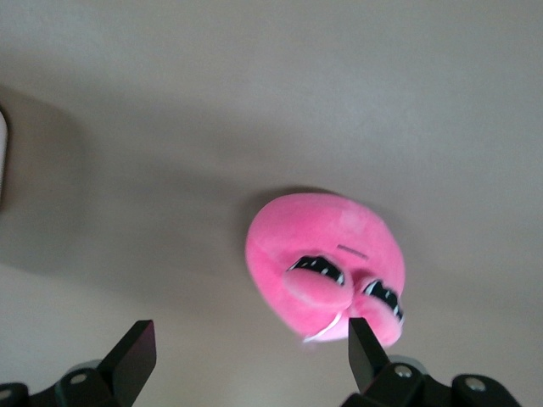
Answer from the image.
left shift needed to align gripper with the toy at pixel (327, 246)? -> no
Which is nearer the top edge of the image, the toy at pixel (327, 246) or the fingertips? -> The toy at pixel (327, 246) is nearer the top of the image than the fingertips.
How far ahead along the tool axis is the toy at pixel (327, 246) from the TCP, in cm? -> Around 15.9 cm forward.
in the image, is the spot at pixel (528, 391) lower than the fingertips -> Yes.
